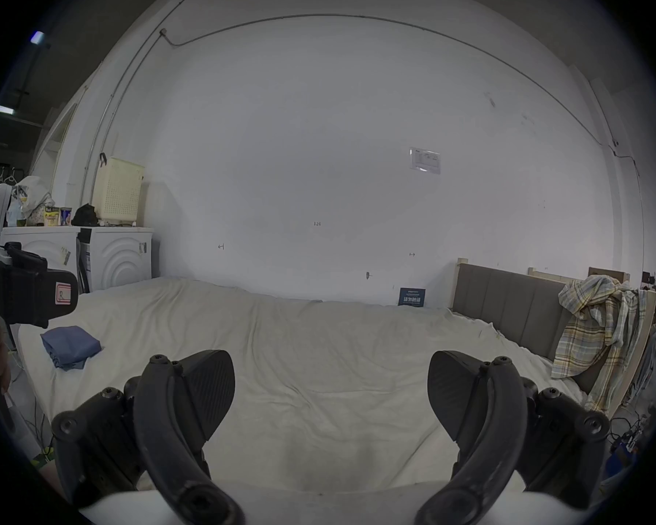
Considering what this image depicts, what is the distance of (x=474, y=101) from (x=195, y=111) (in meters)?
2.34

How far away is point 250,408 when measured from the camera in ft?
1.13

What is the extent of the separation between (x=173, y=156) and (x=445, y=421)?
198.3cm

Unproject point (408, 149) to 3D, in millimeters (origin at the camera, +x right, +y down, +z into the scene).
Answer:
(531, -740, 1162)

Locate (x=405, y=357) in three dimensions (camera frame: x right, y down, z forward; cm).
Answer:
(24.7, 30.5, 59.3)

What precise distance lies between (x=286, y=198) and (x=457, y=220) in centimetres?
112.4

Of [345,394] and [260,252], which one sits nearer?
[345,394]

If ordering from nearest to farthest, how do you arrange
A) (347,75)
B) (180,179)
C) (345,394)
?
1. (345,394)
2. (347,75)
3. (180,179)

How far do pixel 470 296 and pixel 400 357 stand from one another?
25.82 inches

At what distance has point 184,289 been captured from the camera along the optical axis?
986 millimetres

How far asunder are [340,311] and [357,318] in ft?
0.34

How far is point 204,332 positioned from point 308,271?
743mm

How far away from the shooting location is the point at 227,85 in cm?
115.3

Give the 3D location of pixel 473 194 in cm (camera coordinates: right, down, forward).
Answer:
(101.5, -47.0, 116.7)

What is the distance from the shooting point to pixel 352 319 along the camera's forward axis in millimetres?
917

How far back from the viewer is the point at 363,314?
100.7 centimetres

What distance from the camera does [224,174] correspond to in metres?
1.23

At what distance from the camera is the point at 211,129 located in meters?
1.20

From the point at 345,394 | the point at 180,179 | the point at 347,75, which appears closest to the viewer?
the point at 345,394

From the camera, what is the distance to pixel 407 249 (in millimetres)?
1221

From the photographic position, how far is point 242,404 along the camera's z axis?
0.35m

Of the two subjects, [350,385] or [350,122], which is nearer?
[350,385]

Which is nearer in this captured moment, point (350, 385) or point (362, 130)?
point (350, 385)
